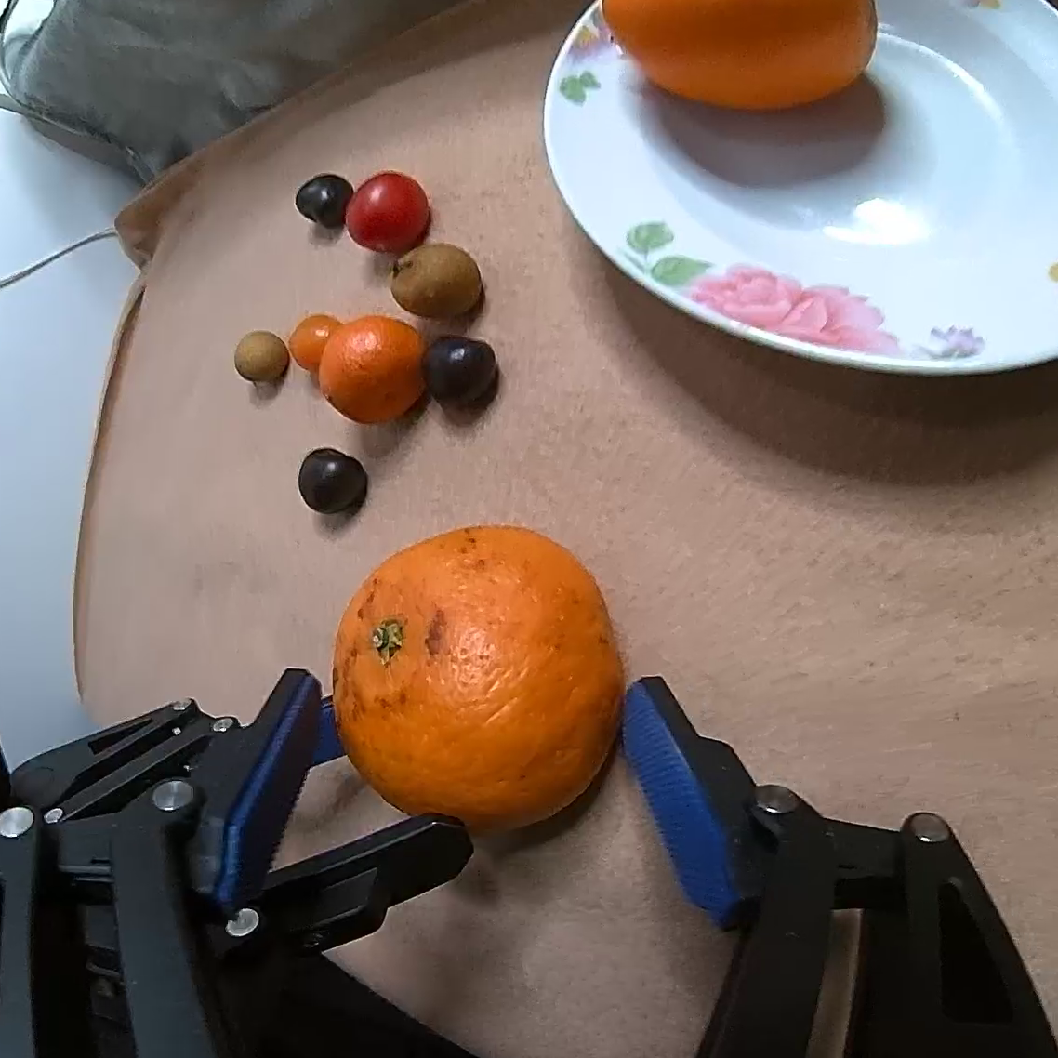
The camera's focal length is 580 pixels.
The red tomato at 387,216 vs the large rough orange at 474,653: which one is larger in actual size? large rough orange
Benchmarked against the red tomato at 387,216, is the floral white plate at 841,195 farther or closer from the viewer's standpoint? closer
Which way along the image's horizontal axis does the floral white plate at 841,195 need to go to meet the red tomato at 387,216? Reply with left or right. left
